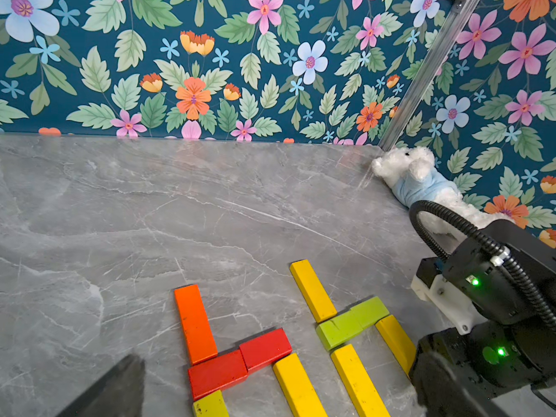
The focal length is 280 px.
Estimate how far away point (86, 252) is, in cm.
36.8
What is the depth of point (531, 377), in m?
0.246
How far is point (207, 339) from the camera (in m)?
0.326
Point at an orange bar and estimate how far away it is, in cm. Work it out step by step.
Pixel: (201, 345)
Opposite edges: (186, 286), (204, 360)
Apparent span = sqrt((204 - 186)^2 + (360 - 286)^2) = 76 px
Real span ≈ 8.7 cm
Depth = focal length * real span / apparent span = 280 * 8.7 / 76 = 32.1 cm
